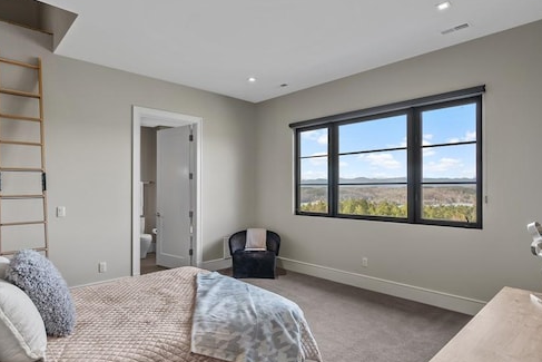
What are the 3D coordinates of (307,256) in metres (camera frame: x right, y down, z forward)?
(0.55, 1.14, 4.86)

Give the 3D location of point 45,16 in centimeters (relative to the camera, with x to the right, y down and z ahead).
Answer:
(-237, -172, 335)

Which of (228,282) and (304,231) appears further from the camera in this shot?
(304,231)

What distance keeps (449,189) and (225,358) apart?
9.81 feet

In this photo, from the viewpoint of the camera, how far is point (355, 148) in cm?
449

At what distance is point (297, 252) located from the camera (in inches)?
197

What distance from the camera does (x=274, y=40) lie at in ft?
10.8

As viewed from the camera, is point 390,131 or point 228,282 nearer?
point 228,282

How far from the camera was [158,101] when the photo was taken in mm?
4425

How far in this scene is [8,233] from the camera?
10.7ft

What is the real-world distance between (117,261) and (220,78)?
8.96 feet

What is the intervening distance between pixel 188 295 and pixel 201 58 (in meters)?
2.63

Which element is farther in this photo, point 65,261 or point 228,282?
point 65,261

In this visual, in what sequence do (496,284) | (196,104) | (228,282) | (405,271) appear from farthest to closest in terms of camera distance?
(196,104)
(405,271)
(496,284)
(228,282)

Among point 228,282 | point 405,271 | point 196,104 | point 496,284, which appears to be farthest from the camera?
point 196,104

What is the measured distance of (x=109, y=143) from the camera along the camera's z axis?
157 inches

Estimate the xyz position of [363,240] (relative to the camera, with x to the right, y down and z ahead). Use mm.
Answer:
(1194, 767, 4218)

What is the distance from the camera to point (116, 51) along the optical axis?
3.51 m

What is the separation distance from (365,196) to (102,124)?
346 centimetres

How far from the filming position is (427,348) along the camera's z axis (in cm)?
264

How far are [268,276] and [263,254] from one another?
32 cm

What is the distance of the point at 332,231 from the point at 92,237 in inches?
122

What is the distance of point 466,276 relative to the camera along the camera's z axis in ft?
11.0
